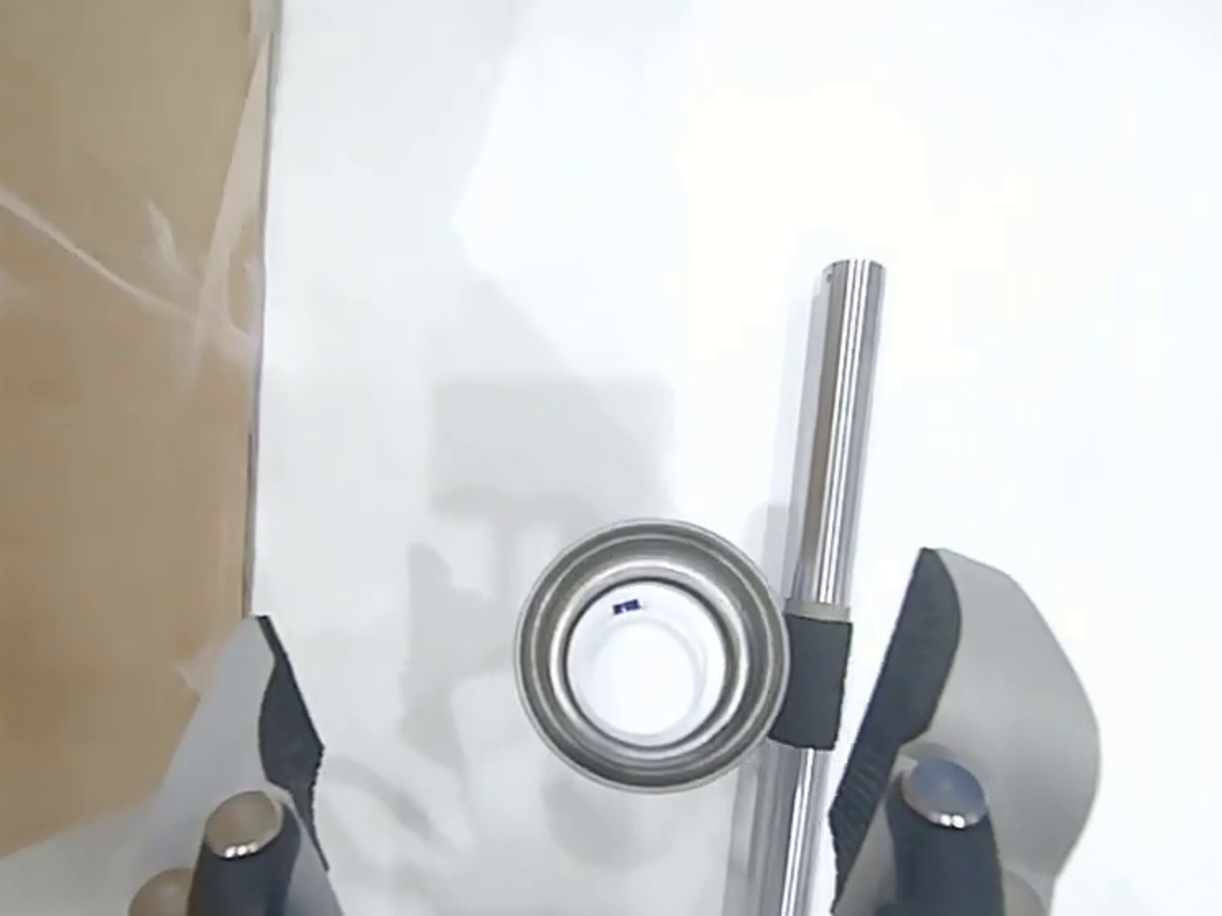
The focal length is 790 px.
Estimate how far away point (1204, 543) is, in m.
0.200
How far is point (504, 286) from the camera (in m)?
0.221
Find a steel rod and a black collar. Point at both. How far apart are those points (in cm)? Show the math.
Steel rod: pixel (837, 430), depth: about 19.8 cm
Black collar: pixel (816, 680), depth: about 19.6 cm
Difference across the image: about 6.3 cm
Depth difference = 19.8 - 19.6 = 0.2 cm
Total distance = sqrt(difference across the image^2 + depth difference^2) = sqrt(6.3^2 + 0.2^2) = 6.3 cm
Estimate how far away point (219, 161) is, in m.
0.200
